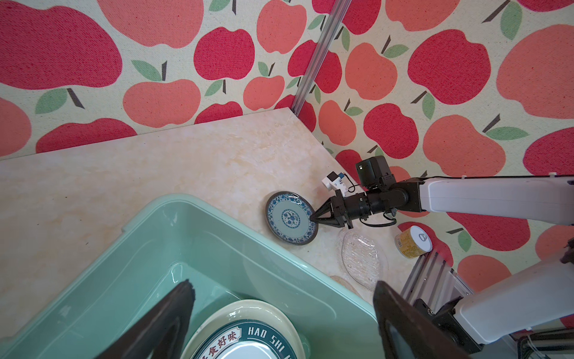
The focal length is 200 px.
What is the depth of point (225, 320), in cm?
33.4
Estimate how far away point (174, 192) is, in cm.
47.1
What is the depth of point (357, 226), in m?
0.612
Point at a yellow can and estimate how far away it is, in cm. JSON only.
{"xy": [413, 242], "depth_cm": 58.3}
